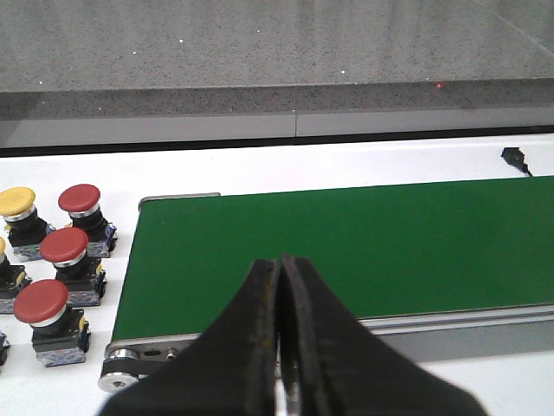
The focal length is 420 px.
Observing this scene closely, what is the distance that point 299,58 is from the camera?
60.4cm

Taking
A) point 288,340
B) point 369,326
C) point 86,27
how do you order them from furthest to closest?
point 86,27
point 369,326
point 288,340

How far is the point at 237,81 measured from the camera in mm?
550

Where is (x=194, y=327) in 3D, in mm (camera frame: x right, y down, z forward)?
(-61, 101, 311)

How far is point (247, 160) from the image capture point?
1.901 ft

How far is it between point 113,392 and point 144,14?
636 millimetres

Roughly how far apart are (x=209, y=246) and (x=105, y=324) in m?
0.12

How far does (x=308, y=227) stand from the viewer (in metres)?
0.39

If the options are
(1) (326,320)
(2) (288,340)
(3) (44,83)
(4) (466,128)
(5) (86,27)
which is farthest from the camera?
(5) (86,27)

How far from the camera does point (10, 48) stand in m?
0.62

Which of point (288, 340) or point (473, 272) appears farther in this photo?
point (473, 272)

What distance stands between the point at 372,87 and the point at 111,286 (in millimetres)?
390

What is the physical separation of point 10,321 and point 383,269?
1.116 ft

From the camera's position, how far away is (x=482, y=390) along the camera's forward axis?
0.34 meters

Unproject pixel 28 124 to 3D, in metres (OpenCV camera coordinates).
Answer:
(-0.326, -0.084, 0.562)

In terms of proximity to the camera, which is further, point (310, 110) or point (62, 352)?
point (310, 110)

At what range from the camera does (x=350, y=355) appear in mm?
69

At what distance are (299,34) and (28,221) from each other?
0.47 meters

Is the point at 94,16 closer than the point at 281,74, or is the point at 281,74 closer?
the point at 281,74

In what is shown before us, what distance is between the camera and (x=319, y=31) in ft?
2.24

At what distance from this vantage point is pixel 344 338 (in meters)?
0.07

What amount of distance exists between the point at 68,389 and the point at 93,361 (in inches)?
1.06

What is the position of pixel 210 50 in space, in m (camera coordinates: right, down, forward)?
(-0.098, -0.201, 0.622)
